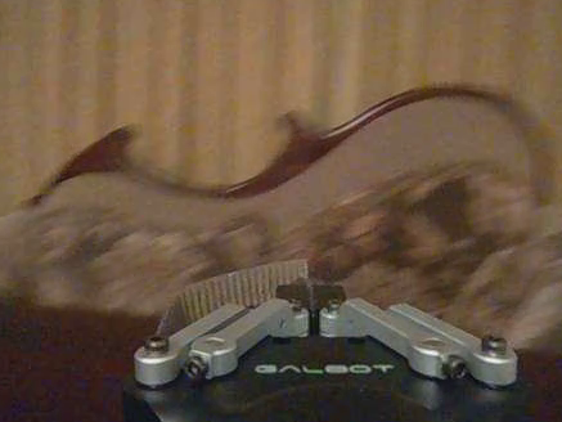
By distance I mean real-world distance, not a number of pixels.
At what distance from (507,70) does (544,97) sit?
0.147 meters

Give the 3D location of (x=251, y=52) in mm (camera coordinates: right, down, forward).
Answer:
(-104, -559, 1733)

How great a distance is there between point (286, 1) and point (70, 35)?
820 mm

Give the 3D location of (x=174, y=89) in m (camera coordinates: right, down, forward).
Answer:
(-0.387, -0.442, 1.800)

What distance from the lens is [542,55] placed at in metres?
1.575

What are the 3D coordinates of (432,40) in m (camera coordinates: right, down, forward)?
(0.505, -0.568, 1.632)

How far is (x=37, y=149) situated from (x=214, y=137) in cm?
70.1

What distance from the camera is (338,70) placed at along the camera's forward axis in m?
1.686

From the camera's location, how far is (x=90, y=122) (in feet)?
6.136

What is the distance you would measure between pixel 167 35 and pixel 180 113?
0.289 meters

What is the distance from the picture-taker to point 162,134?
5.964 feet

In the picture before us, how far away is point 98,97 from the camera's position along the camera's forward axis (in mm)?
1851

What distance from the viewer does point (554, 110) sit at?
159.3 cm

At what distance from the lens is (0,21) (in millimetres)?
1849

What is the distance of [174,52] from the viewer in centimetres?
178.8

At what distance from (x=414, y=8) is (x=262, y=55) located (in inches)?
20.99

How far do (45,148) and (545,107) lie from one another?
5.860 feet

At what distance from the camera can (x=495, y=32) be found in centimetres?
159.3
